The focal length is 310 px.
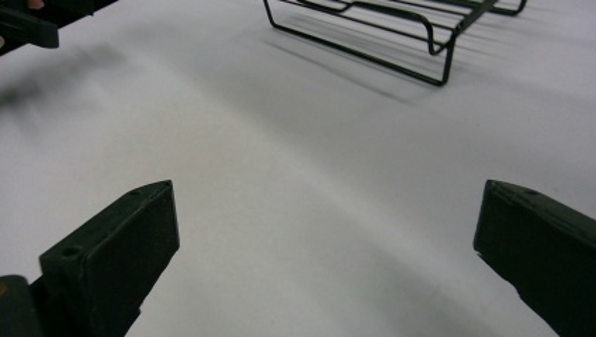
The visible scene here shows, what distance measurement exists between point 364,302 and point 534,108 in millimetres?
158

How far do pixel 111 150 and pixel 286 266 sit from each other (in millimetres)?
187

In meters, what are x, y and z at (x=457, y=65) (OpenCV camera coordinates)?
(0.119, -0.076, 0.225)

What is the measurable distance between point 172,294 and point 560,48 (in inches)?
11.71

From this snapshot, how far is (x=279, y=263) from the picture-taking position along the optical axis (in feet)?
0.521

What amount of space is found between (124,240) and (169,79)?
276mm

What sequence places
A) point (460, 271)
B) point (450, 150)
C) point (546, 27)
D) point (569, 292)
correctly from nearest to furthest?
point (569, 292), point (460, 271), point (450, 150), point (546, 27)

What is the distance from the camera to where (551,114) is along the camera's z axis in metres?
0.180

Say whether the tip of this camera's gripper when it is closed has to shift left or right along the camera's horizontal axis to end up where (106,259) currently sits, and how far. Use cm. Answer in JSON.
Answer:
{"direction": "left", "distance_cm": 4.7}

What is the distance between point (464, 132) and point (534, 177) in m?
0.044

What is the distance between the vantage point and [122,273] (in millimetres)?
66

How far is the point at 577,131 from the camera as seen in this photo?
170mm

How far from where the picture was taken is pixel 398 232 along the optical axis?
156 mm

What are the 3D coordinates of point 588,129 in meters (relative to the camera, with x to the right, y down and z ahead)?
(0.162, -0.021, 0.169)

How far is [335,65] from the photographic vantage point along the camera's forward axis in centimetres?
25.8

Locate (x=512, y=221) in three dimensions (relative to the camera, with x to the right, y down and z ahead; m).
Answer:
(0.054, 0.013, 0.076)

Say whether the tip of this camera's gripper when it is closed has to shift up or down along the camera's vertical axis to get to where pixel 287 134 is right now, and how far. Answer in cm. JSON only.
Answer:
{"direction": "up", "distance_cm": 3.1}

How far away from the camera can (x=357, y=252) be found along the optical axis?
15.4cm

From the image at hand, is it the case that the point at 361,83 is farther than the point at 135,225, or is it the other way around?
the point at 361,83

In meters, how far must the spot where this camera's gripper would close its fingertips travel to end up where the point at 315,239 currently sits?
0.060

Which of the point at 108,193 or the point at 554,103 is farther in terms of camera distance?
the point at 108,193

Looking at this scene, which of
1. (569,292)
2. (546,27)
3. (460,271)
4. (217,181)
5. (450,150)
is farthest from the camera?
(546,27)

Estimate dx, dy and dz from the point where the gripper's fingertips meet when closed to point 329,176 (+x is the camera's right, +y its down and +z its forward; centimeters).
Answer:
(1.1, -0.2, 7.5)

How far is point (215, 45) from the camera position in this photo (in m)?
0.329

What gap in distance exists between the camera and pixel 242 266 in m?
0.163

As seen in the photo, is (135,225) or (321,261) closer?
(135,225)

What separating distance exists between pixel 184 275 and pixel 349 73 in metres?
0.188
